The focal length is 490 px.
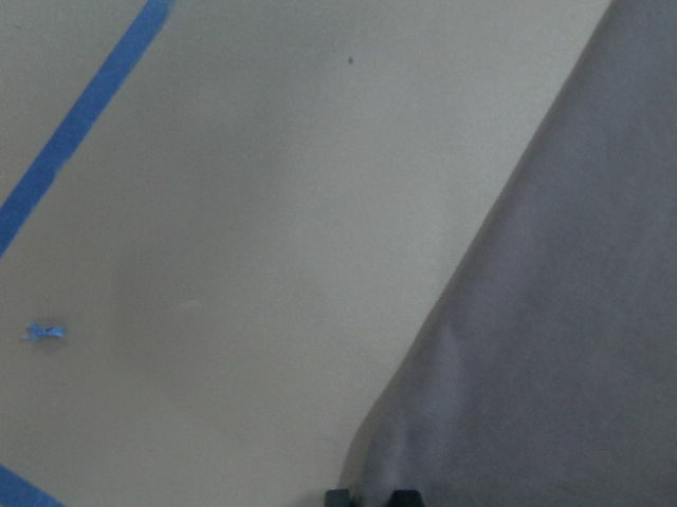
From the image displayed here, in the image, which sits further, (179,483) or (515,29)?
(515,29)

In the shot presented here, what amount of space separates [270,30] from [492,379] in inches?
5.72

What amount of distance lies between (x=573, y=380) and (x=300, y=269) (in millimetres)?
98

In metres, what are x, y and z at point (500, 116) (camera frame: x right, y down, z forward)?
(0.058, -0.050, 0.176)

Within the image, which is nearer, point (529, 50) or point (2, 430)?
point (2, 430)

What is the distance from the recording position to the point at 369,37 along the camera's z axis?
17.9cm

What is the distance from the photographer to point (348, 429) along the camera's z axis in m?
0.160

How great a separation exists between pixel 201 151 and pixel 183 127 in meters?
0.011

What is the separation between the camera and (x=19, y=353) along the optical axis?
0.160 metres

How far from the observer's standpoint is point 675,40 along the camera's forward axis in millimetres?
181

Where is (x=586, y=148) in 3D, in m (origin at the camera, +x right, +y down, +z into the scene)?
(0.088, -0.038, 0.175)

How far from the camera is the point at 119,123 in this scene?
172 mm

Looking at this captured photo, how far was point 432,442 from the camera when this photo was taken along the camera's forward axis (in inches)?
6.27

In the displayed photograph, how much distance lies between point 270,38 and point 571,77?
0.110m

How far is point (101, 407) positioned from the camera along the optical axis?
0.158 meters

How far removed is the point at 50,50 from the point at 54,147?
3.7 centimetres

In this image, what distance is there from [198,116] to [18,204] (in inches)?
2.66

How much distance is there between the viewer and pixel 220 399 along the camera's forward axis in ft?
0.524

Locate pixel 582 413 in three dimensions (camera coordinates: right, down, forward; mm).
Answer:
(80, 52, 162)

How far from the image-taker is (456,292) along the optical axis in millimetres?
167

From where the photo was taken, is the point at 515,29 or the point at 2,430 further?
the point at 515,29
